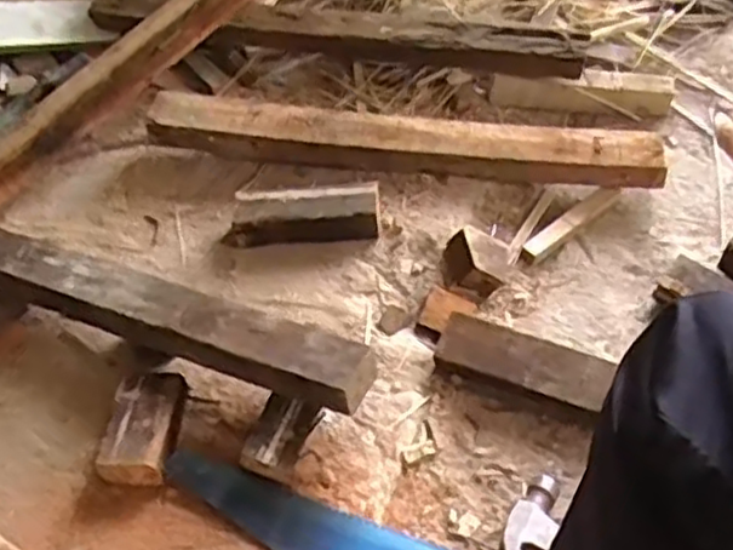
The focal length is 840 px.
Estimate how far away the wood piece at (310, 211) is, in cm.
103.7
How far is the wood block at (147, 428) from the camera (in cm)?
82.6
